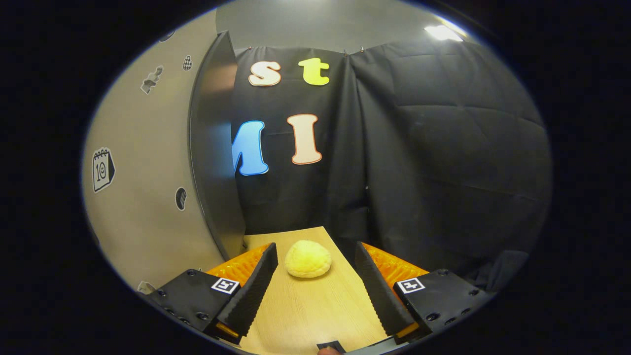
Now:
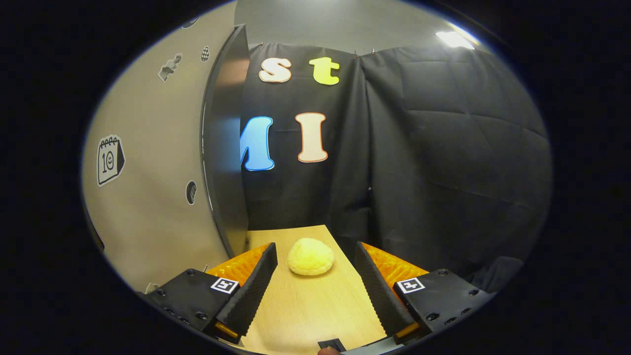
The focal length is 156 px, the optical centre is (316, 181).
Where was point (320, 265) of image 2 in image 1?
[317, 267]
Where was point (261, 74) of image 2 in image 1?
[250, 79]
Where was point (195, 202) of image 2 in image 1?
[186, 208]
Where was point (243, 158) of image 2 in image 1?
[237, 162]
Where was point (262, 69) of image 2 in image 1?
[251, 73]
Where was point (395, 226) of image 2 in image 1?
[395, 224]
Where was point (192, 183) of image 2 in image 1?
[182, 190]
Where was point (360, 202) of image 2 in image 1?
[358, 202]
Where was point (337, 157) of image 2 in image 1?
[332, 158]
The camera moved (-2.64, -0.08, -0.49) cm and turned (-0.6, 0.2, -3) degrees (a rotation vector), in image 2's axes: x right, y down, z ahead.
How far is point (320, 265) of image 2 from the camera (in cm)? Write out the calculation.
Same point in image 1: (317, 267)
Lens distortion: too large to triangulate
Depth ≈ 43.2 cm
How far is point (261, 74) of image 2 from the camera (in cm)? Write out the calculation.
Same point in image 1: (250, 79)
Lens distortion: too large to triangulate
Depth ≈ 61.6 cm
